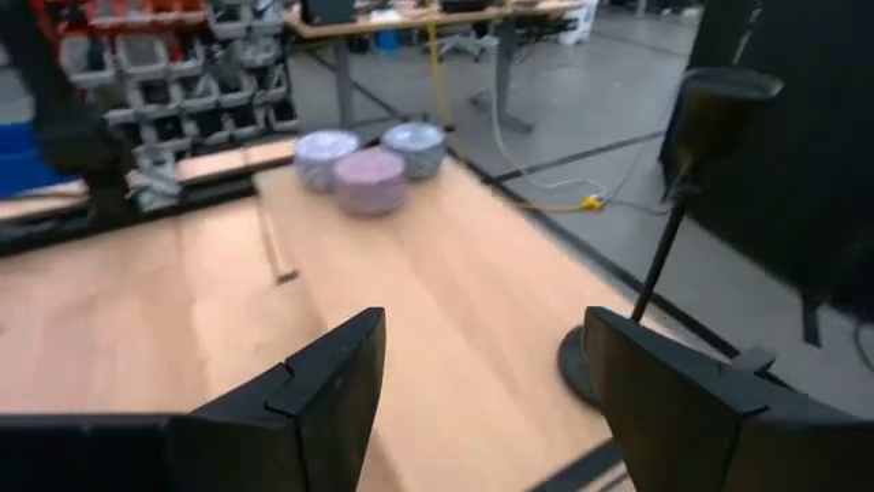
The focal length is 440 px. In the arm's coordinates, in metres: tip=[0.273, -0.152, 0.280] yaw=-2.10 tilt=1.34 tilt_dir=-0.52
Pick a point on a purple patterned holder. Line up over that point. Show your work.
Purple patterned holder: at (369, 171)
Spot straight below the gripper: below the image
Offset right in the image ≈ -0.074 m
Offset up in the image ≈ 0.269 m
Image right, in the arm's axes = (cos(yaw), sin(yaw)) = (cos(-2.10), sin(-2.10)) = (-0.505, -0.863)
Image up, in the arm's axes = (-sin(yaw), cos(yaw)) = (0.863, -0.505)
Move = offset right × image right + offset up × image up = -0.074 × (-0.505, -0.863) + 0.269 × (0.863, -0.505) = (0.270, -0.072) m
Target = tip + move = (0.273, -0.152) + (0.270, -0.072) = (0.543, -0.224) m
Distance to move = √(0.270² + (-0.072)²) = 0.279 m
Already lined up (within 0.02 m)? 0.279 ≥ 0.02, so no
